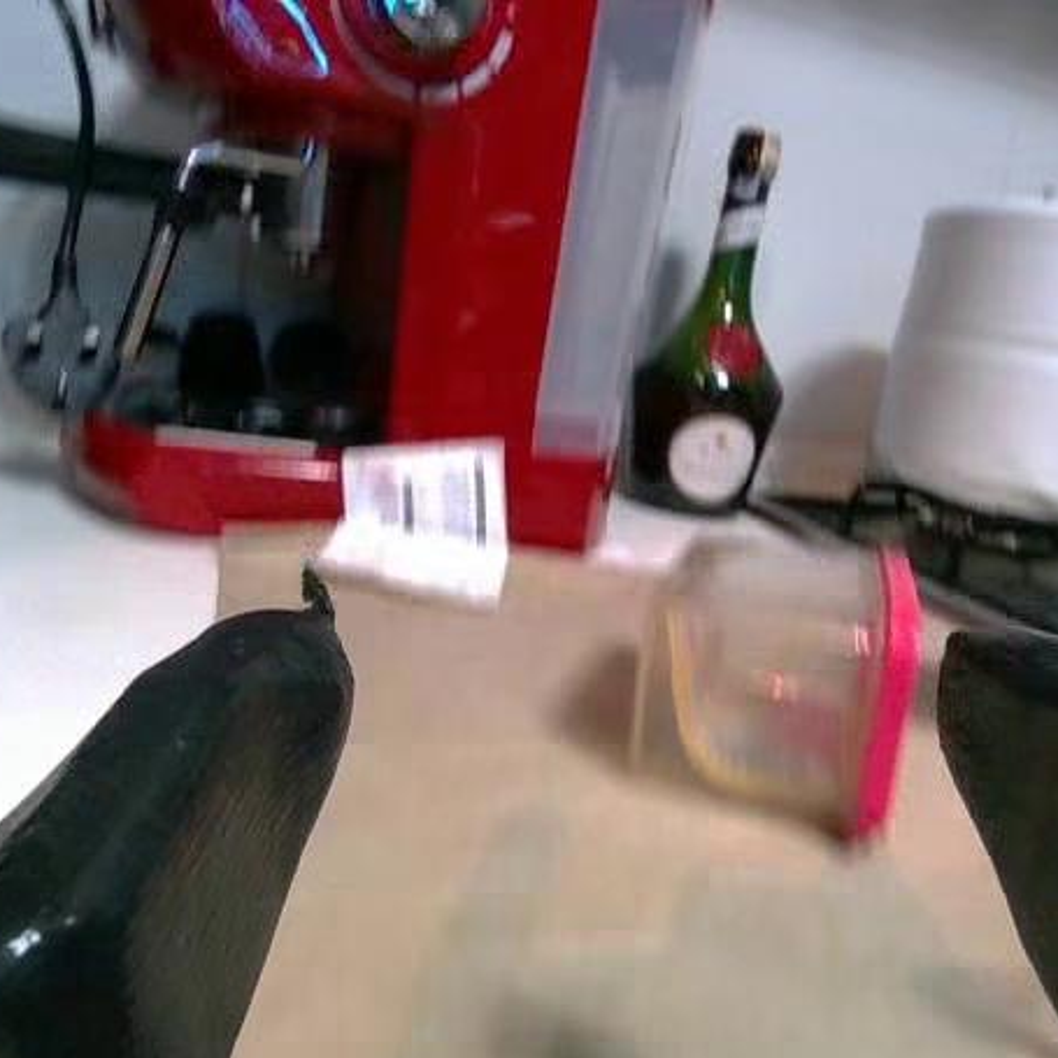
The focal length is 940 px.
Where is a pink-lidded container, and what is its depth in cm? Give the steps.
Location: (780, 649)
Edge pixels: (642, 649), (911, 702)
Size in pixels = √((911 − 642)² + (702 − 649)²) = 274 px
Real size ≈ 6.7 cm
Distance = focal length × real size / size in pixels = 940 × 6.7 / 274 = 23.0 cm
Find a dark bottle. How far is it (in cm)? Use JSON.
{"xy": [708, 396], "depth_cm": 59.0}
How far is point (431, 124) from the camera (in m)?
0.386
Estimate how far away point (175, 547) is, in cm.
37.5
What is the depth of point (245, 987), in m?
0.077
